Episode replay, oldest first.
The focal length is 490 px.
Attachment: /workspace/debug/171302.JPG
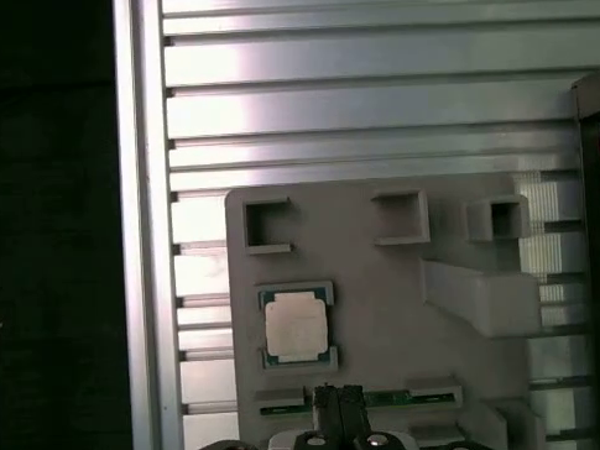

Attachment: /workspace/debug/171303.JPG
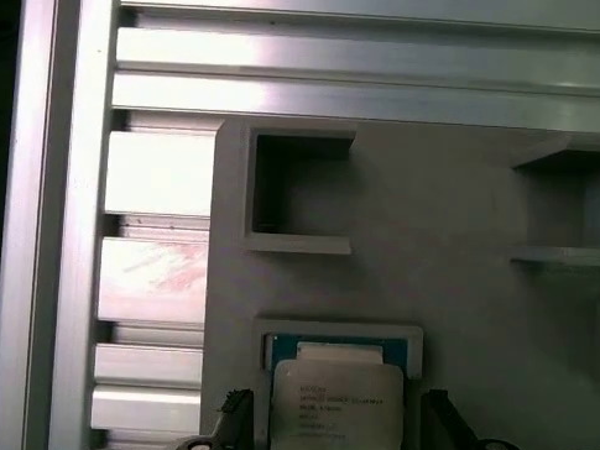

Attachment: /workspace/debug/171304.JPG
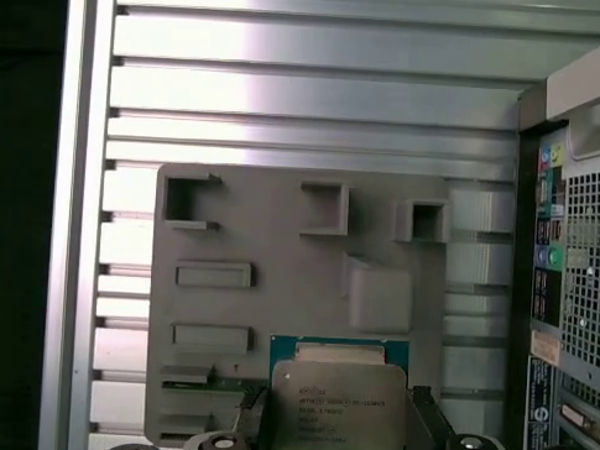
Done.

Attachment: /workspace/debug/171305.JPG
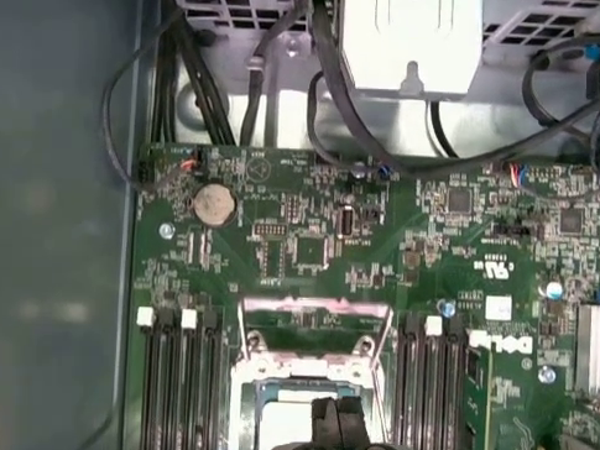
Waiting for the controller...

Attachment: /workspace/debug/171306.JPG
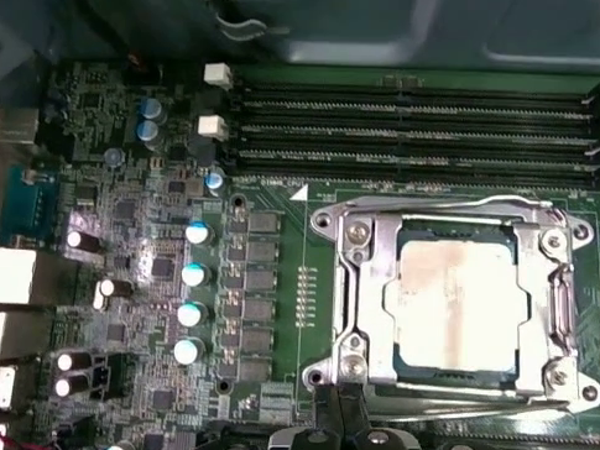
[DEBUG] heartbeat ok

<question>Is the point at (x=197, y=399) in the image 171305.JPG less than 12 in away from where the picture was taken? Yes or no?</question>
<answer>yes</answer>
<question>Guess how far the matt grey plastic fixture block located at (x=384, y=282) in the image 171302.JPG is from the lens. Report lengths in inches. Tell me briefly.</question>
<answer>Roughly 14.3 in.</answer>
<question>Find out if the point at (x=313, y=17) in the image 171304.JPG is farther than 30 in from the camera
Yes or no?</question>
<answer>no</answer>
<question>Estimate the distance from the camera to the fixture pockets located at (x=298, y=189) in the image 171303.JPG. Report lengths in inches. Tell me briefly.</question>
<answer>7.0 in.</answer>
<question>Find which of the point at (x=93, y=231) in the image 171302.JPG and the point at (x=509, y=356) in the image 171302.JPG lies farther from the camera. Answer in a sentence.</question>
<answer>That would be the point at (x=93, y=231) in the image 171302.JPG.</answer>
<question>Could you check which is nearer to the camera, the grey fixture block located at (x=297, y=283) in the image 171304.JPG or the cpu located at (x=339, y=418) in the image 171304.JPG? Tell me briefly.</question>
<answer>The cpu, I think.</answer>
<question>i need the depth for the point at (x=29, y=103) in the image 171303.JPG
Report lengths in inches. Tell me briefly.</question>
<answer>7.2 in or so.</answer>
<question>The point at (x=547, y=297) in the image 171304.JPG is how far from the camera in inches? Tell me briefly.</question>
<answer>Depth: 13.0 in.</answer>
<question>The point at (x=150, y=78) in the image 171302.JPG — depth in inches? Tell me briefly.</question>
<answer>About 14.6 in from the camera.</answer>
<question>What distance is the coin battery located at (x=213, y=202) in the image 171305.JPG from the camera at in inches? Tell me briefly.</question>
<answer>9.5 in, roughly.</answer>
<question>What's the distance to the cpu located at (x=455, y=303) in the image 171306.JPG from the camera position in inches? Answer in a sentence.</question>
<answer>The cpu located at (x=455, y=303) in the image 171306.JPG sits about 6.6 in away.</answer>
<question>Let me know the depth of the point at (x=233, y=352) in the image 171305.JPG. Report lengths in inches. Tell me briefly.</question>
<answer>Looks like 9.7 in.</answer>
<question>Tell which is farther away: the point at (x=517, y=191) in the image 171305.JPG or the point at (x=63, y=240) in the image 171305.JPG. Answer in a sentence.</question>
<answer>The point at (x=517, y=191) in the image 171305.JPG is farther.</answer>
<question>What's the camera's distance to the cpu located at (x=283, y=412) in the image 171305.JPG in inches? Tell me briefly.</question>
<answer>9.4 in from the camera.</answer>
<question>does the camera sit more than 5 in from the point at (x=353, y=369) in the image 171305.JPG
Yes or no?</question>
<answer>yes</answer>
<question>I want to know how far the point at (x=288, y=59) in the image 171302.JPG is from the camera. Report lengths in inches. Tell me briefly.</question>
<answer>Roughly 14.6 in.</answer>
